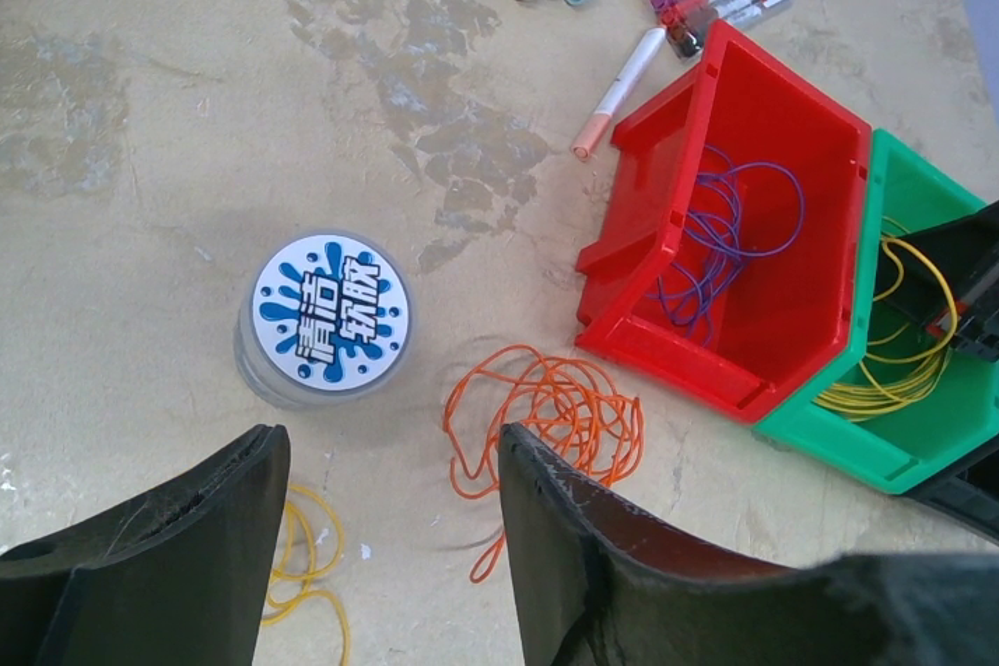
1. If the round printed lid were slid sideways to the nearer side edge of the photo, which edge would it reach, right or left?
Left.
2. If you stood in front of the camera facing into its lens, which hand would be on the side of the round printed lid: right or left?
Right.
3. Lit by the same flash from equal distance, which of the red bin at <742, 107> or the round printed lid would block more of the light?
The red bin.
4. Which would take more wrapping paper to cover completely, the round printed lid or the red bin at <742, 107>?
The red bin.
